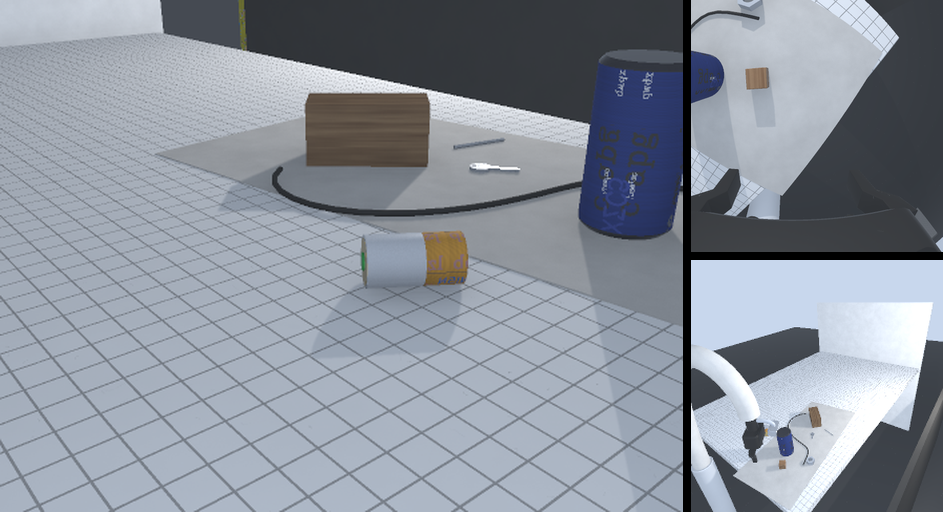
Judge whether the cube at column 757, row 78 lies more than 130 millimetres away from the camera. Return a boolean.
True
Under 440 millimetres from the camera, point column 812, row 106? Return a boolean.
True
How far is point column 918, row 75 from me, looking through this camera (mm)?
Approximately 976 millimetres
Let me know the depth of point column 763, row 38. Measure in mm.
Approximately 193 millimetres
